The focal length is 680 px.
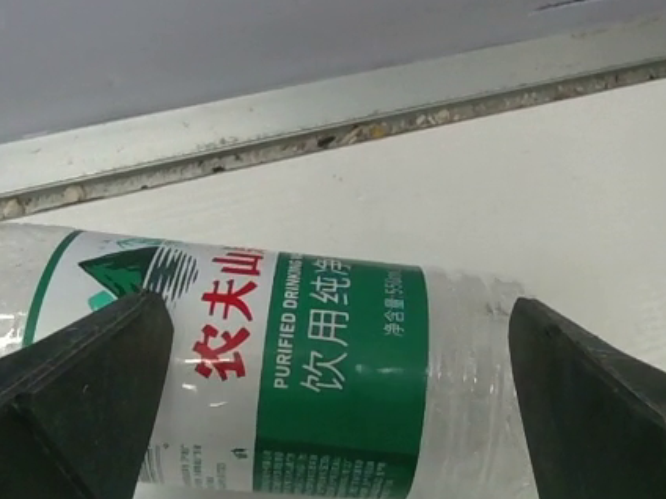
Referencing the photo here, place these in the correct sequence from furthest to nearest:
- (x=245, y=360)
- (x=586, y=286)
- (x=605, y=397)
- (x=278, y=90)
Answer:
(x=278, y=90) → (x=586, y=286) → (x=245, y=360) → (x=605, y=397)

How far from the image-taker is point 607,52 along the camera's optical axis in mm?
265

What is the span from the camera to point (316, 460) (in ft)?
0.501

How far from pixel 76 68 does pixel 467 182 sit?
13.6cm

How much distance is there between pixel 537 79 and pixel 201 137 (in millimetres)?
130

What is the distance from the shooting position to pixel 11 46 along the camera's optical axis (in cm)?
20.5

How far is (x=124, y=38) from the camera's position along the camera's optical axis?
21.4 cm

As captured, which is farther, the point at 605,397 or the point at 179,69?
the point at 179,69

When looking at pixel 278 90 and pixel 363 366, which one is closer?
pixel 363 366

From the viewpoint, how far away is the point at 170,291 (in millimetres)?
155

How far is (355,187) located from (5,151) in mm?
123

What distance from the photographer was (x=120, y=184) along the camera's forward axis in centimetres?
23.8

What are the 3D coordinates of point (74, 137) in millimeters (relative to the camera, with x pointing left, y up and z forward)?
(91, 40, 243)

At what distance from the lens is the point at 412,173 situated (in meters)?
0.239

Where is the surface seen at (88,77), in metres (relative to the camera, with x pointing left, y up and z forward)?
(0.081, 0.057, 0.227)

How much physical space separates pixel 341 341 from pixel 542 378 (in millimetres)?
48

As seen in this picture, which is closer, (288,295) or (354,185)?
(288,295)

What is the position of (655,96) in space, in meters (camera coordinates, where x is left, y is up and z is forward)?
(-0.123, 0.059, 0.254)

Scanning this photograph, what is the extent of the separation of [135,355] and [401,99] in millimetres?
158

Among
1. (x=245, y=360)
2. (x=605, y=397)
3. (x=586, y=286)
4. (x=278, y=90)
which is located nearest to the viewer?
(x=605, y=397)

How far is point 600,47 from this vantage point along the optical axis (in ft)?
0.871

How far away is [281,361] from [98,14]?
0.122 m

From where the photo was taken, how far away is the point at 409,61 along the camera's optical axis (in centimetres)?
26.0
